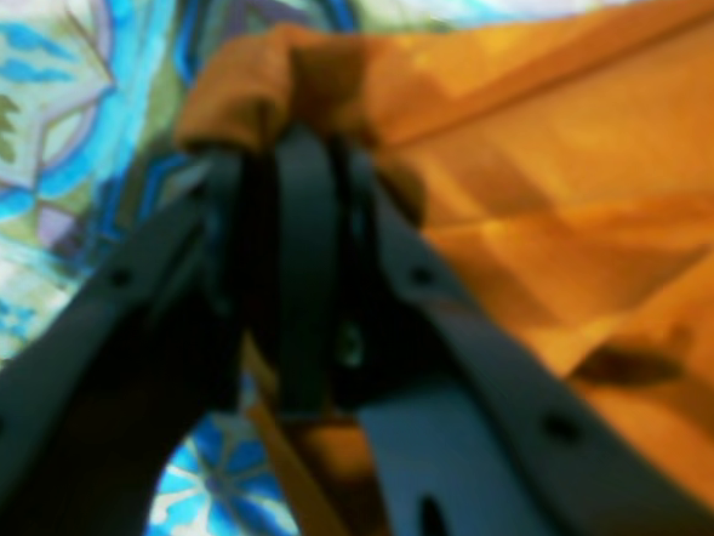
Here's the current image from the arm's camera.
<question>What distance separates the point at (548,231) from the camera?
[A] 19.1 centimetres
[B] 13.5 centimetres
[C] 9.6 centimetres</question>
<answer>B</answer>
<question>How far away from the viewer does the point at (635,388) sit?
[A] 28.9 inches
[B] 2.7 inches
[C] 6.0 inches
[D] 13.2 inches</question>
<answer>C</answer>
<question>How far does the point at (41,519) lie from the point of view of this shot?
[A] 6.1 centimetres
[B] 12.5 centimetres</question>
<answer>A</answer>
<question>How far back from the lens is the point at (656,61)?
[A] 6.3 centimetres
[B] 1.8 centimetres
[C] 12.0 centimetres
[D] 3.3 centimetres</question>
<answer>C</answer>
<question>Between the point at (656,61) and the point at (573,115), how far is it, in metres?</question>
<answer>0.017 metres</answer>
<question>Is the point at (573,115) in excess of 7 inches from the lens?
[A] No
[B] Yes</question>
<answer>A</answer>
